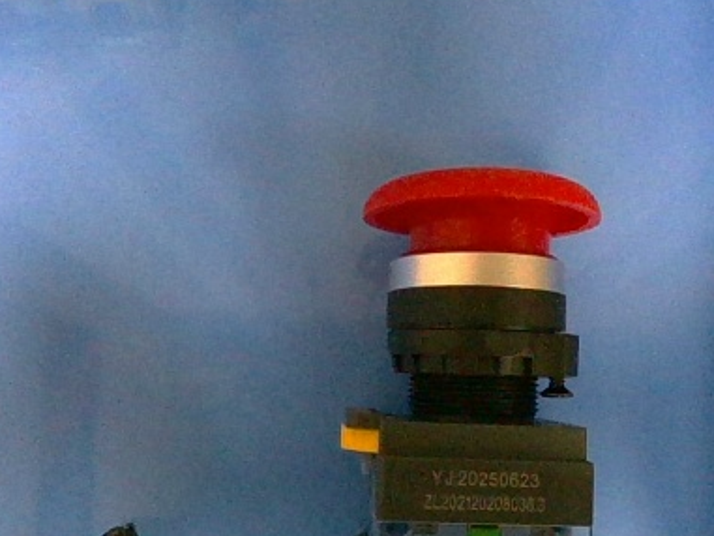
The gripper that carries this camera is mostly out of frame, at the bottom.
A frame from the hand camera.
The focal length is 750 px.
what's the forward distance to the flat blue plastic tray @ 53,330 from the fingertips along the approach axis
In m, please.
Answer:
0.043m
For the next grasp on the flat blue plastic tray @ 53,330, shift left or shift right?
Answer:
left
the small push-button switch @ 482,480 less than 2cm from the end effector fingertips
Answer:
yes
